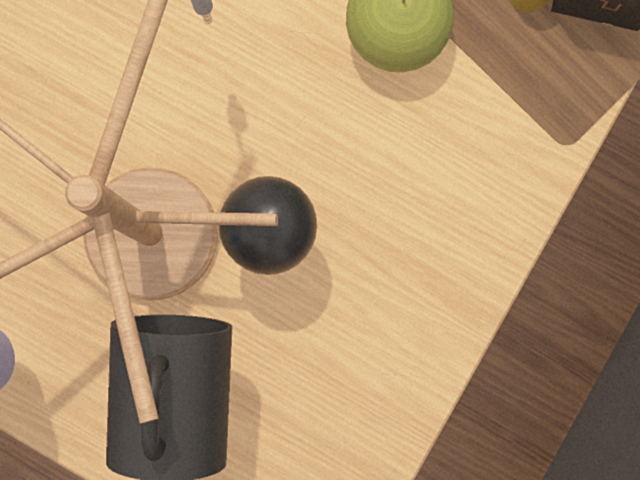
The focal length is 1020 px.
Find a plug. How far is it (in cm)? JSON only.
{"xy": [203, 9], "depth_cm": 64.7}
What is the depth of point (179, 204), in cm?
76.0
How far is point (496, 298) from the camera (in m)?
0.767
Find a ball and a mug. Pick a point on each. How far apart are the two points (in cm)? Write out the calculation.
Ball: at (270, 240), depth ≈ 65.3 cm
Mug: at (182, 404), depth ≈ 61.2 cm
Offset across the image ≈ 11.1 cm
Depth offset = 65.3 − 61.2 = 4.1 cm
Distance = √(offset across the image² + depth offset²) = √(11.1² + 4.1²) = 11.8 cm
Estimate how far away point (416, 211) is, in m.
0.774
